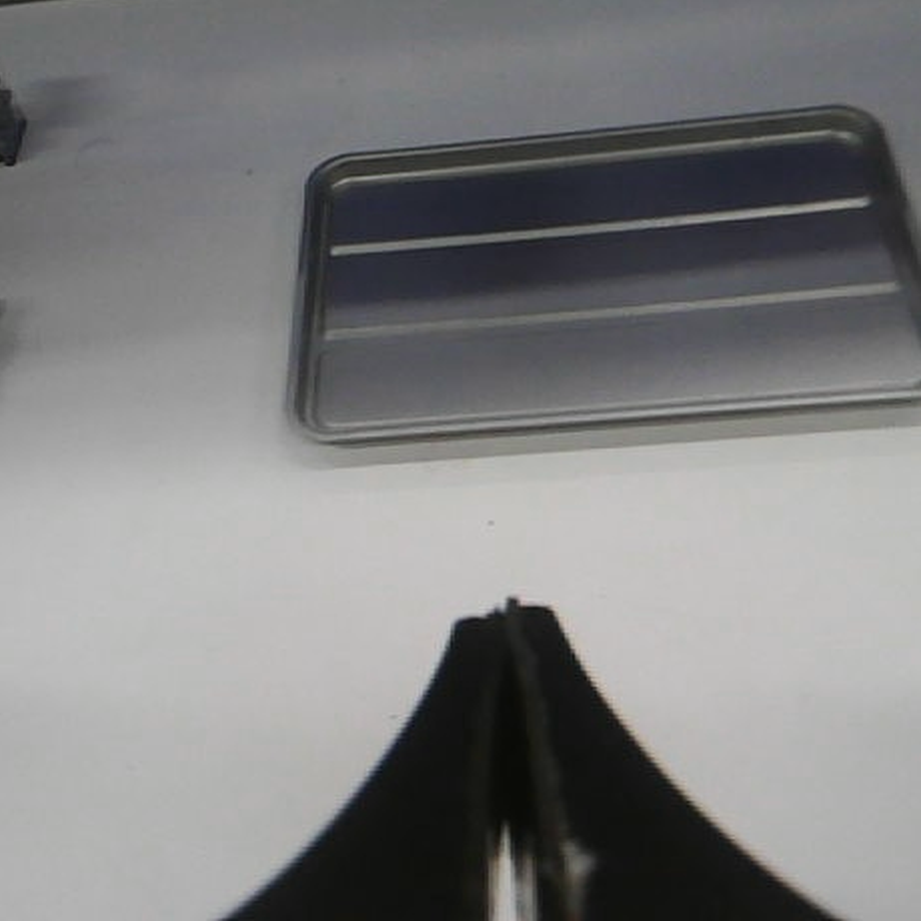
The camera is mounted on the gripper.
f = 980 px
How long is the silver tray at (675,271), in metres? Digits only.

0.234

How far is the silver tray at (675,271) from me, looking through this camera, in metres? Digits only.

0.378

